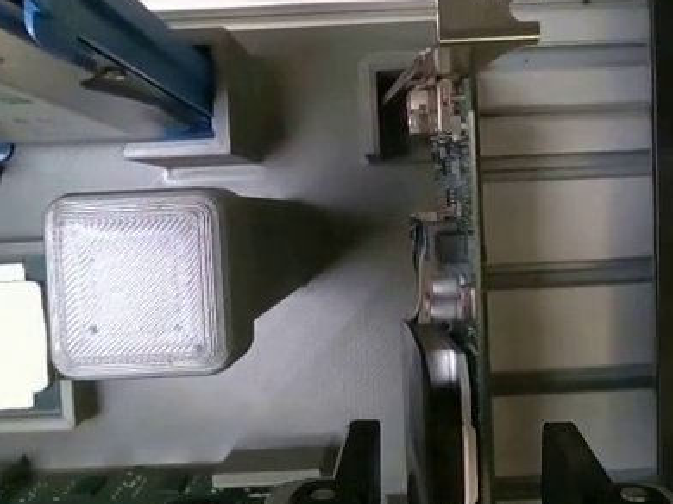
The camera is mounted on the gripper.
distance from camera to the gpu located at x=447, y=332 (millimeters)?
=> About 174 millimeters from the camera.
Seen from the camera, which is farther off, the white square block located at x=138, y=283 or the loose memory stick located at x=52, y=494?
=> The loose memory stick, by depth.
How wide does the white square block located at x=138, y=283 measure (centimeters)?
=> My estimate is 2.7 centimeters.
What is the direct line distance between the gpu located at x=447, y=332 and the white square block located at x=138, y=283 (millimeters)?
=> Straight line: 91 millimeters.
